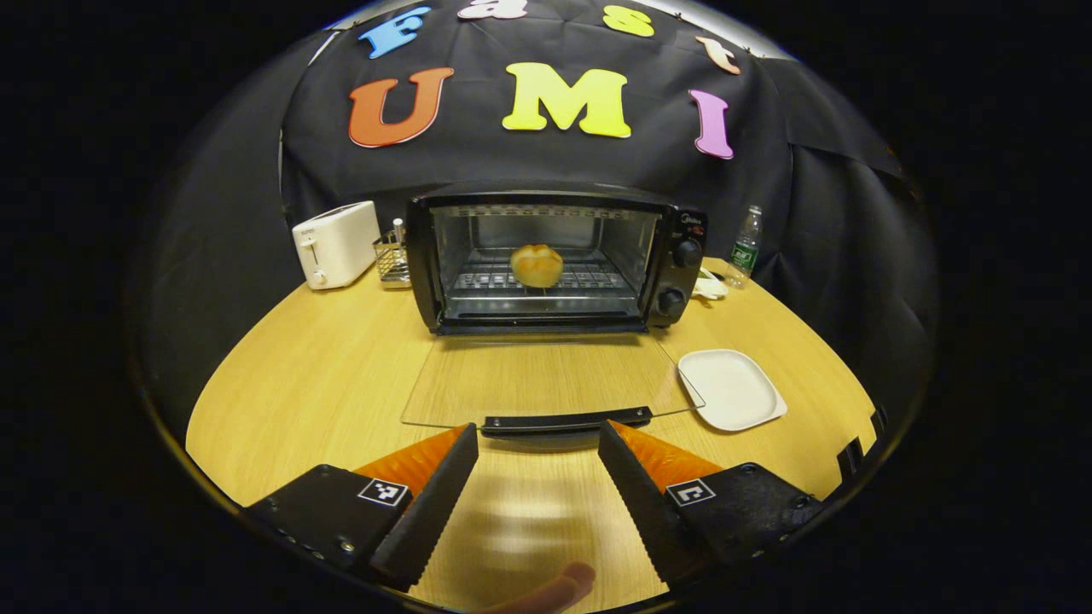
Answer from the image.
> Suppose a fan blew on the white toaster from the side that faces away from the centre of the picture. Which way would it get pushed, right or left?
right
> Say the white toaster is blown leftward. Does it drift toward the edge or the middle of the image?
the edge
